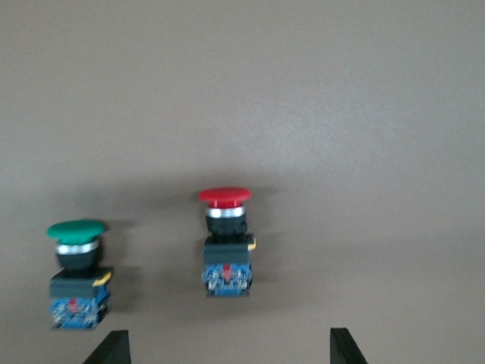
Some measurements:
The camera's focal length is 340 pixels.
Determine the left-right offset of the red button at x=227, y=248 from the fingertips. Left: 7 mm.
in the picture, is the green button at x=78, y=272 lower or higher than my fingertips Higher.
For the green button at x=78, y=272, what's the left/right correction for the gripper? Left: 122 mm.
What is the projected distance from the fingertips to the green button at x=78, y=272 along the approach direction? 99 mm.
